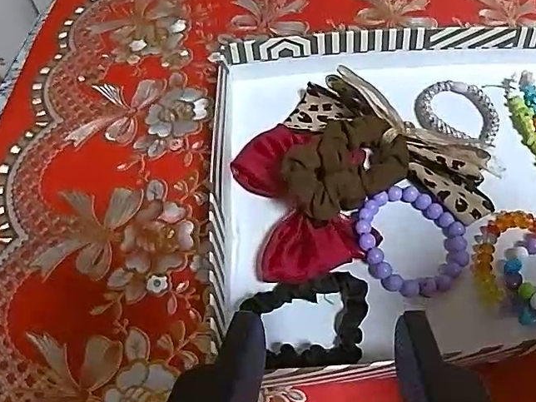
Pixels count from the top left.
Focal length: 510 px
With the red floral cloth @ (70, 325) as the reference, the brown scrunchie @ (324, 175) lies to the right in the picture.
The red floral cloth @ (70, 325) is placed, relative to the black scrunchie @ (342, 284), to the left in this shot.
To reach the leopard-print bow @ (449, 167), the brown scrunchie @ (324, 175) would have to move horizontally in the image, toward the right.
the on-screen vertical direction for getting the red bow @ (300, 250) to the red floral cloth @ (70, 325) is down
compared to the leopard-print bow @ (449, 167), the red bow @ (300, 250) is more to the left in this shot.
